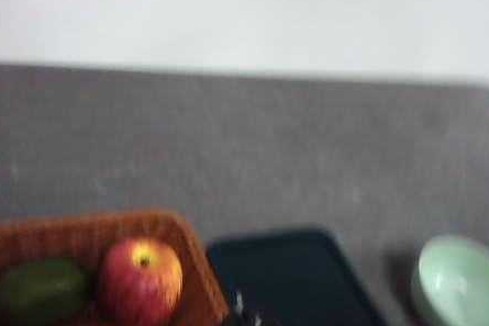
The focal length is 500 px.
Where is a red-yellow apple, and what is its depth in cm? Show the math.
Location: (140, 285)
Edges: (99, 276), (180, 288)
Apparent span = √((180 − 99)² + (288 − 276)²) = 82 px
Actual span ≈ 6.6 cm
Distance from the camera = focal length × actual span ÷ apparent span = 500 × 6.6 ÷ 82 = 40.2 cm
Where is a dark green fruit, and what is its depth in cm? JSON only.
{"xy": [42, 292], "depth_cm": 38.8}
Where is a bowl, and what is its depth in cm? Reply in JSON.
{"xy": [469, 294], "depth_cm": 60.6}
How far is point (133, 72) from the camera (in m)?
0.737
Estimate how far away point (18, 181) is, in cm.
53.3
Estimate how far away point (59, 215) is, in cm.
51.8
